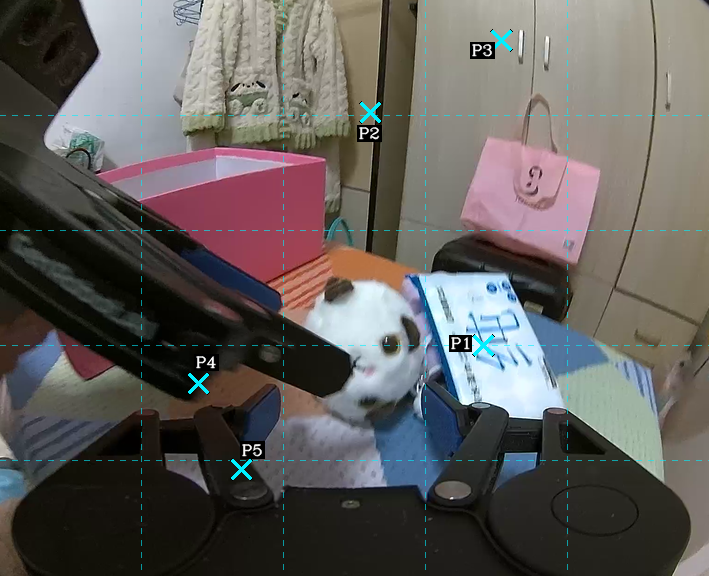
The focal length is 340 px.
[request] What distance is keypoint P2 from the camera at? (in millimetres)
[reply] The camera is separated from keypoint P2 by 1114 millimeters.
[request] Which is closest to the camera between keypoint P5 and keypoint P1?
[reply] Weighing keypoint P5 against keypoint P1 for camera distance, the nearer is keypoint P5.
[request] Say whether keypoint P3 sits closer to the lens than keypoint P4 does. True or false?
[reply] false
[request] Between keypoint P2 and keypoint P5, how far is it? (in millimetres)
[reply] The Euclidean distance from keypoint P5 to keypoint P2 measures 1248 millimeters.
